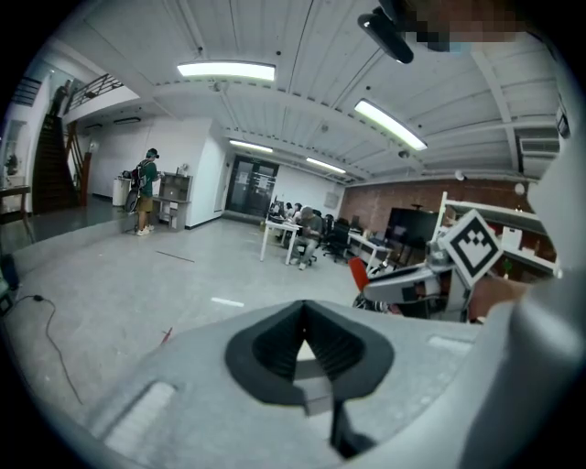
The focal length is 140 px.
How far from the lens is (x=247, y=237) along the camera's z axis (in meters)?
3.768

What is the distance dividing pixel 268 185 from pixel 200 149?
2.866 metres

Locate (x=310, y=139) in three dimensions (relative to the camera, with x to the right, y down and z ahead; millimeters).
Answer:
(347, -2450, 3252)

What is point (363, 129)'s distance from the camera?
6.765 ft

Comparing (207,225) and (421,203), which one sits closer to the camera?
(421,203)

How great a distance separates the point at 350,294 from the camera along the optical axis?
2189 millimetres

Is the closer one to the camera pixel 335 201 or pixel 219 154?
pixel 219 154

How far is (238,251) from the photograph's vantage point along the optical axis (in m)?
2.771

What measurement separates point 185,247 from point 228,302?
161.2 cm

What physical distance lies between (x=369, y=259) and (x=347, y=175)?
10.288 ft

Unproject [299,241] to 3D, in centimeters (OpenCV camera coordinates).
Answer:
(4.5, 19.3, 285.8)

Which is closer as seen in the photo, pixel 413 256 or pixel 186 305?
pixel 186 305

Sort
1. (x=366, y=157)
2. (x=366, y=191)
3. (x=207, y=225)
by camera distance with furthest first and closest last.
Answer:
(x=366, y=191) > (x=207, y=225) > (x=366, y=157)

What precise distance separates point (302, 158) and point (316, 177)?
1.109m

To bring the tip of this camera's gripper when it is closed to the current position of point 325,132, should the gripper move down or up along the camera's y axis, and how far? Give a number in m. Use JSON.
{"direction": "up", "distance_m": 2.353}

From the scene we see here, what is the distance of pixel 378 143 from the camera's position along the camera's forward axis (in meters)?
2.233

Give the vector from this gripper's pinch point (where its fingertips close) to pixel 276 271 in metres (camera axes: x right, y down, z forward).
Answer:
(-0.396, 0.658, 2.298)

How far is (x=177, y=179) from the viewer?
8.606 feet

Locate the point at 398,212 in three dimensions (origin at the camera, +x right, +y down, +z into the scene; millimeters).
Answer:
(2274, -431, 2696)

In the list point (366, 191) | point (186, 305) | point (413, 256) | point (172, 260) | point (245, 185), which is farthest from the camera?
point (245, 185)

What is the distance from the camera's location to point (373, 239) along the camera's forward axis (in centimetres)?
340.7

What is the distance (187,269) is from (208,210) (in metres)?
2.808

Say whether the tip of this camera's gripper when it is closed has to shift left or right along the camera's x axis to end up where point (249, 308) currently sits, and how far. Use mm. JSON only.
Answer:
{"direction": "left", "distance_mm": 561}

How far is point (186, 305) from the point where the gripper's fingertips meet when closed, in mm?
1703

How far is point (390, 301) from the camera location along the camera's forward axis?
0.169 m

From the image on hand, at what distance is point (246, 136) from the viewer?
345.3 centimetres

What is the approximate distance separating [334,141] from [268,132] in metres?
1.793
